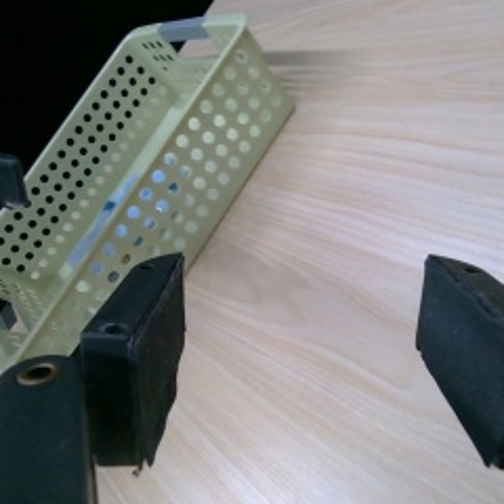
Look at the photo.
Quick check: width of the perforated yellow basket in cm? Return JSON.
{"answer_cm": 28.7}
